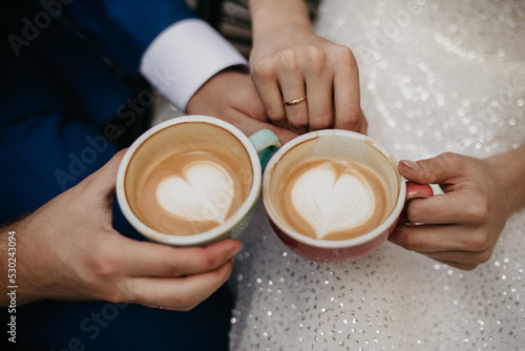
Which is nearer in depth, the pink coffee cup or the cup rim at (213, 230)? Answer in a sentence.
The closer one is the cup rim.
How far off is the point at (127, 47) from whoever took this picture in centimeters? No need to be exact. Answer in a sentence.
It's about 54 cm away.
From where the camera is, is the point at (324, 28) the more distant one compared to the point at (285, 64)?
Yep
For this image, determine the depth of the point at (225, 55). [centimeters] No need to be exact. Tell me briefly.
Approximately 50 cm.
